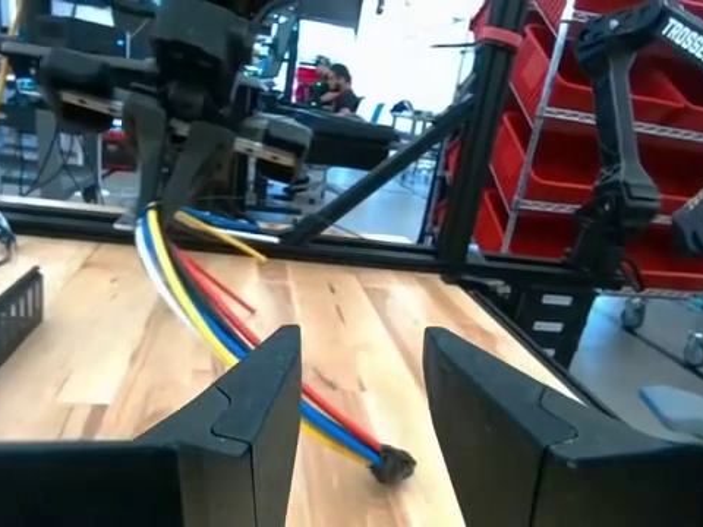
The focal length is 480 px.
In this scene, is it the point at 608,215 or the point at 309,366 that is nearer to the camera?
the point at 309,366

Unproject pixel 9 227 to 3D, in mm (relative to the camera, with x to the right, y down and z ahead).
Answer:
(-403, -42, 532)

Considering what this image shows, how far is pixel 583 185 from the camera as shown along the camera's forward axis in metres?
1.695

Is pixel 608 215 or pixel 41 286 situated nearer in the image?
pixel 41 286

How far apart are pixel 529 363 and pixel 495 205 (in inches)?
55.79

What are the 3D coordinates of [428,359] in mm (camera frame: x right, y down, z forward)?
(16, 20, 102)

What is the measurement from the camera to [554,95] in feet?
5.157

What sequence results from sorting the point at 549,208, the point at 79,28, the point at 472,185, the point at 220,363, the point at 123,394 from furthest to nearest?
the point at 549,208 > the point at 79,28 > the point at 472,185 > the point at 220,363 > the point at 123,394

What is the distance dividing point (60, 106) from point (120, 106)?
0.135 ft

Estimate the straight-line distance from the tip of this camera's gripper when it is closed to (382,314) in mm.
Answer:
388

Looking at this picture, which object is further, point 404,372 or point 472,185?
point 472,185

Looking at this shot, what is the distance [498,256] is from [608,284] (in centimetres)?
15.7

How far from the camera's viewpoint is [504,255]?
0.699 metres

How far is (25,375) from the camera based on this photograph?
304 mm

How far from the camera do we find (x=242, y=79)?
0.336 m

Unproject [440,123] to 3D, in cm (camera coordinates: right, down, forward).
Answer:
(10.6, -16.9, 58.2)

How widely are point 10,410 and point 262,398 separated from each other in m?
0.289

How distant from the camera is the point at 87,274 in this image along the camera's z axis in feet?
1.546

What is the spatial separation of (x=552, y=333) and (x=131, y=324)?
1.832ft

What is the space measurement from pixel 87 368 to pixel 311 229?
32.8 centimetres

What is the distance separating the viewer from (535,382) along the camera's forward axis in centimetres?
7.8

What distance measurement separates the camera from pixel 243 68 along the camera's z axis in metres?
0.317

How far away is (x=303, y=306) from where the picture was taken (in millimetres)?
485

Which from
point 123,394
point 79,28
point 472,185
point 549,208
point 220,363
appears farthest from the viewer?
point 549,208

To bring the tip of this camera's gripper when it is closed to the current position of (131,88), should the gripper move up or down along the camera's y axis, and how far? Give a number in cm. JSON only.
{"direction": "up", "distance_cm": 14.3}

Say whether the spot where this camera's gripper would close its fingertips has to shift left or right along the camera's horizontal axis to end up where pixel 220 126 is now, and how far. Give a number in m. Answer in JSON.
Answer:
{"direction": "left", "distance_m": 0.098}

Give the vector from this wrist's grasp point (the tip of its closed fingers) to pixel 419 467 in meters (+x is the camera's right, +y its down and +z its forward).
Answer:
(0.037, 0.104, 0.180)
